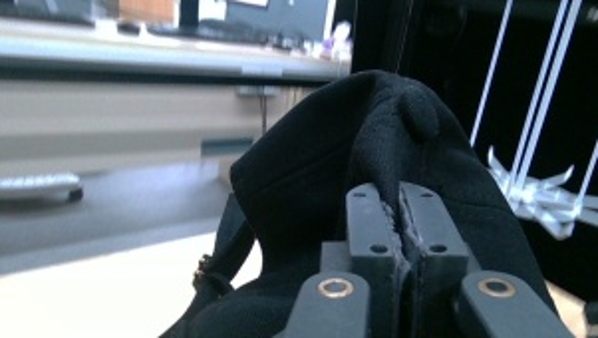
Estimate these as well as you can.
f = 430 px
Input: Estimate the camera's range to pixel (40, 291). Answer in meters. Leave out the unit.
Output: 0.5
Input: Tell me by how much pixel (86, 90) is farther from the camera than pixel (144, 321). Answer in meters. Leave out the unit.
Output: 0.9
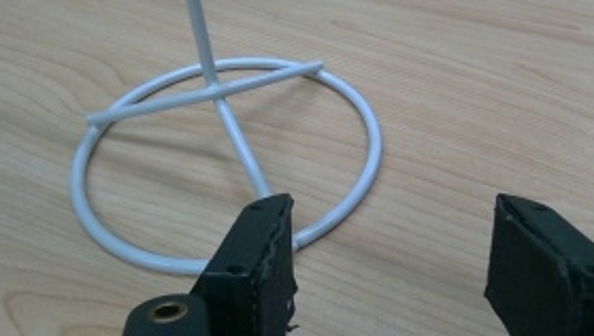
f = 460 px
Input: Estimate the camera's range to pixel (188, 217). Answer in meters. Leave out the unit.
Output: 0.2
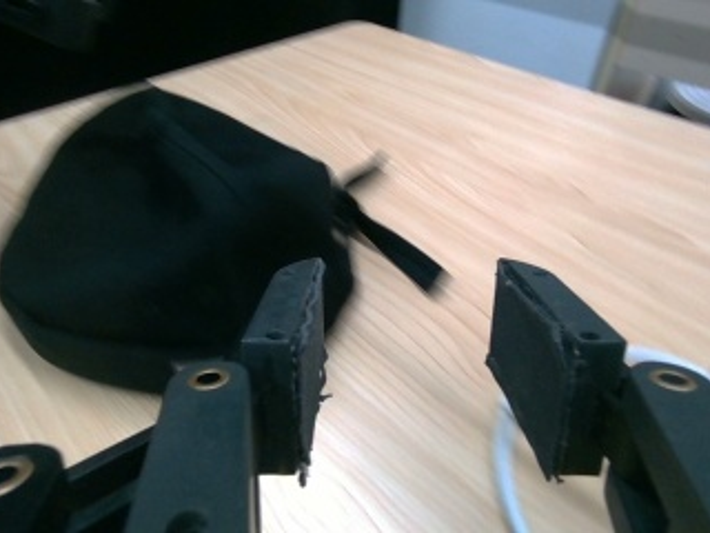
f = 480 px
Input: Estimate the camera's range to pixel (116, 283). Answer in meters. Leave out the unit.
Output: 0.2
